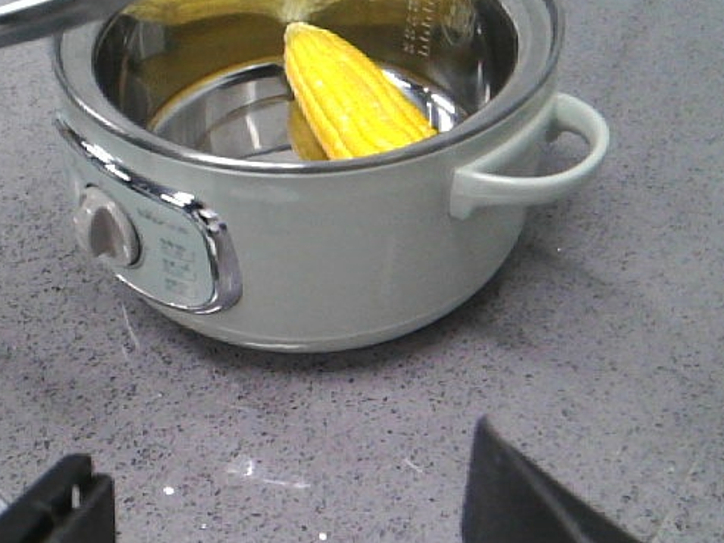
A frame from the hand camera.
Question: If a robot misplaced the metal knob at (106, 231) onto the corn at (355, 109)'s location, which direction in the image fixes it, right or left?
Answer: left

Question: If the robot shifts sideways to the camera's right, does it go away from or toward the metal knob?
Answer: away from

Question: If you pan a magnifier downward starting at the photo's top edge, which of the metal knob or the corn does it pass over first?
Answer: the corn

